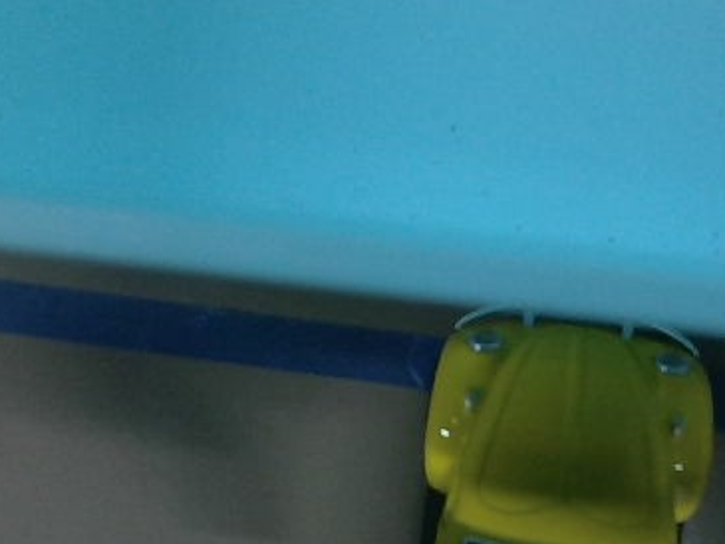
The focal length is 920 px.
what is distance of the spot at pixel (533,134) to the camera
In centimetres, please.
16.6 cm.
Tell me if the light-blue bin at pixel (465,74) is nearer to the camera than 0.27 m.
Yes
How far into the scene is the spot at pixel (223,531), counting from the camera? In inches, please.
The spot at pixel (223,531) sits about 7.0 in away.
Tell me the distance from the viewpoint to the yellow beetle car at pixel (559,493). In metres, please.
Estimated at 0.140 m.
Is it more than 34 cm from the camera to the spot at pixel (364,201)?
No
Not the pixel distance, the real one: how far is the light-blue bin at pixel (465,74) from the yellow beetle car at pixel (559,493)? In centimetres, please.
Best guess: 7.7 cm.
